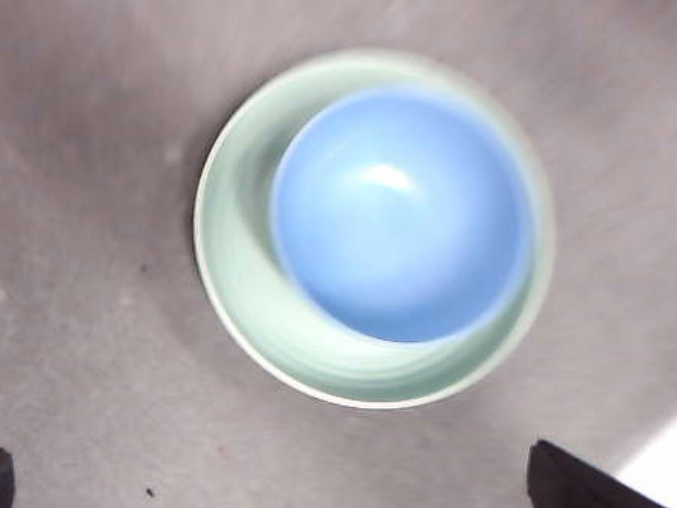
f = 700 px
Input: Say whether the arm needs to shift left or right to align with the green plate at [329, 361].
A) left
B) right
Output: B) right
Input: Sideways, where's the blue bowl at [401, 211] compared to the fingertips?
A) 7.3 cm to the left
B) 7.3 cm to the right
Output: B) 7.3 cm to the right
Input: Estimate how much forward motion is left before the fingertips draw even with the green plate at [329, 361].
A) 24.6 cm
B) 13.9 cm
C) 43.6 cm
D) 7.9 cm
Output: A) 24.6 cm
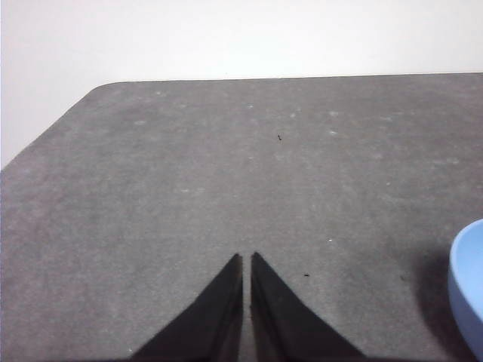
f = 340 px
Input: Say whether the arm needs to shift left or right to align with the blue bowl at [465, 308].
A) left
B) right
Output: B) right
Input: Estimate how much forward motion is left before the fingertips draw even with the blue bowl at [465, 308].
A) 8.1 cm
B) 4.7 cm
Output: B) 4.7 cm
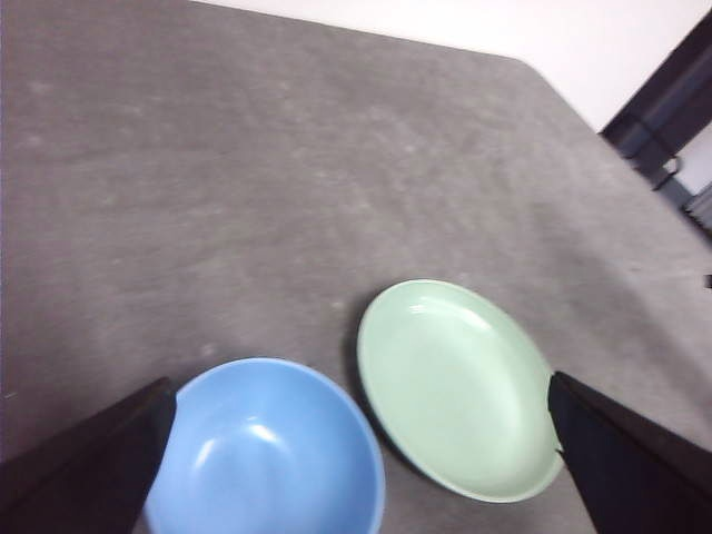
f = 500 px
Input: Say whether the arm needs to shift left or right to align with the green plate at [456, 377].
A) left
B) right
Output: B) right
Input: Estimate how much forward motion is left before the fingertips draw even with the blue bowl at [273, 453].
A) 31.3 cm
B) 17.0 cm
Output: B) 17.0 cm
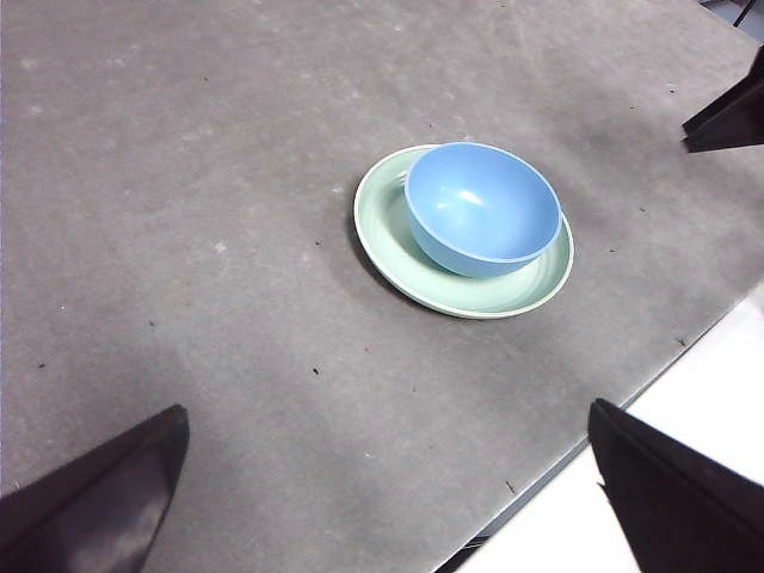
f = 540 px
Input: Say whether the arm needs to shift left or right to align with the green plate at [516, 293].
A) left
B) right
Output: B) right
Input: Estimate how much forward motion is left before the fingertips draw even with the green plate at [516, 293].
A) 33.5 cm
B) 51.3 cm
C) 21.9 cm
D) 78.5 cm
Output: A) 33.5 cm
